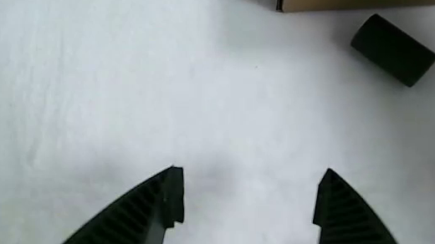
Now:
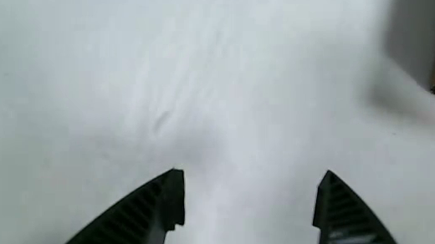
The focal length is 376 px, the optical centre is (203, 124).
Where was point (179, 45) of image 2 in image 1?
[28, 69]
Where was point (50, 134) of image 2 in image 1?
out of view
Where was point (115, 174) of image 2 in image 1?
[4, 218]
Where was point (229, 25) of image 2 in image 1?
[71, 29]
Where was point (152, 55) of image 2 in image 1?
[5, 90]
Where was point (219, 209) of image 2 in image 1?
hidden
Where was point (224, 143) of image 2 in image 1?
[100, 144]
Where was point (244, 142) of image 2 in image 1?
[118, 135]
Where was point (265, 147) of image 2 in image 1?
[140, 131]
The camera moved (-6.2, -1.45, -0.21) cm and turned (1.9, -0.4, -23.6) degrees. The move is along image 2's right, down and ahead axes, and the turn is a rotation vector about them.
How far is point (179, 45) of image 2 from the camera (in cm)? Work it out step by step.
Match in image 1: (28, 69)
Lens distortion: small
With the camera's turn undone = (28, 69) rotated by (-1.9, 0.4, 23.6) degrees = (66, 17)
Shift in x = 66 - 179 = -113 px
Pixels from centre = 66 - 203 = -137 px
Depth = (focal length * move right - pixels from centre * move ahead) / shift = (376 * (-6.2) - (-137) * (-0.21)) / (-113) = (-2331.2 - 28.77) / (-113) = -2359.97 / (-113) = 20.9 cm
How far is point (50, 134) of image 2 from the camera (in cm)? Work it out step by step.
Match in image 1: out of view, so can't triangulate
Depth: about 18.7 cm
